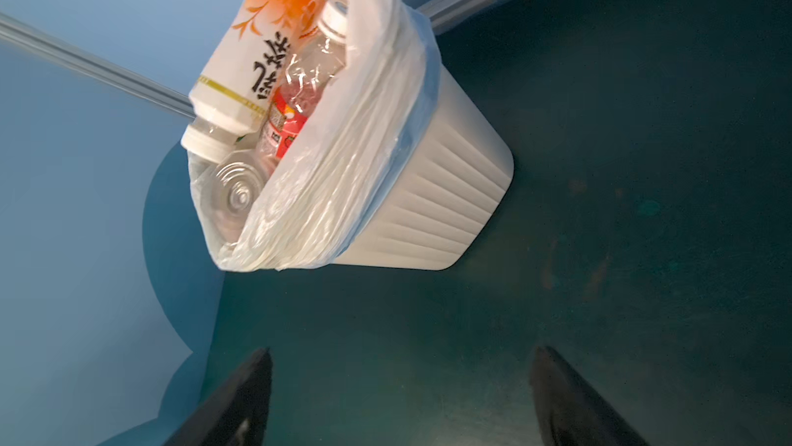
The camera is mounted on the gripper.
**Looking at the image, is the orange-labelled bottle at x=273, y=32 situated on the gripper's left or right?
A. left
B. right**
A

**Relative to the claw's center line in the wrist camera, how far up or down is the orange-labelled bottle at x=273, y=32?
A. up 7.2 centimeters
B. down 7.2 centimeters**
A

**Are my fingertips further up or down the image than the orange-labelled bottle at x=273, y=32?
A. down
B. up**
A

